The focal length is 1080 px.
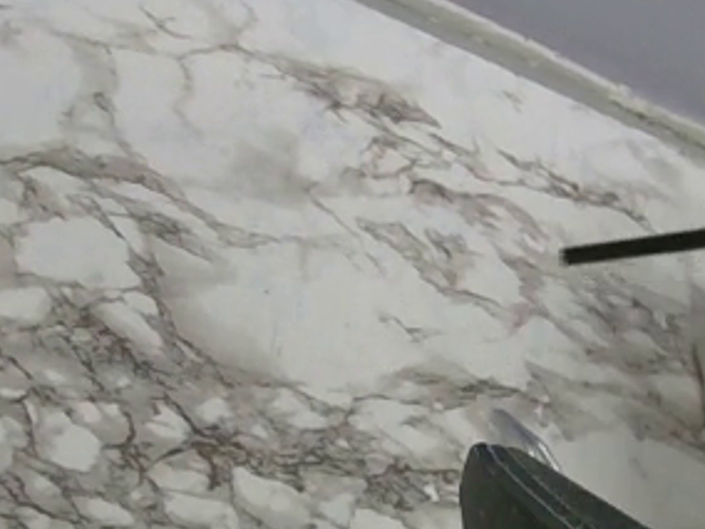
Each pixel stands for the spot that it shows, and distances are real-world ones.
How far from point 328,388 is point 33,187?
172 millimetres

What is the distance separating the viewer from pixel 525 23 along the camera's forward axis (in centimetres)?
73.4

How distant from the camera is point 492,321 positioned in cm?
58.6

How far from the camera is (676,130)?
2.446 feet

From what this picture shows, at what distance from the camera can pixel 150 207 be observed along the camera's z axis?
20.80 inches

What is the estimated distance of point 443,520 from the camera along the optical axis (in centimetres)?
50.8

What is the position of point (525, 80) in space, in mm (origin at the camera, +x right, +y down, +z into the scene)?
(106, -115, 706)

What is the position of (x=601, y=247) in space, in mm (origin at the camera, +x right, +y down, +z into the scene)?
(141, -9, 642)

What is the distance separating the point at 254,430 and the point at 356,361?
2.79 inches

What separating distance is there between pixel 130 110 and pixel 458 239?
192 millimetres

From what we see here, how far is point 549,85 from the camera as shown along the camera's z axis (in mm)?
714

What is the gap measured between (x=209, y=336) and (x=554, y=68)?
336mm

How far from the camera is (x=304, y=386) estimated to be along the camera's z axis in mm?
512

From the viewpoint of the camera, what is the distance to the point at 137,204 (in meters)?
0.525

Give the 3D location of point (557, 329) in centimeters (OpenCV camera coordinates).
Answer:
(10.9, 3.6, 60.3)

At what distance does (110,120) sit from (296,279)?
0.125 meters

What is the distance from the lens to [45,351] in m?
0.463

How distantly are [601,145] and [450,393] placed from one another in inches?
9.22
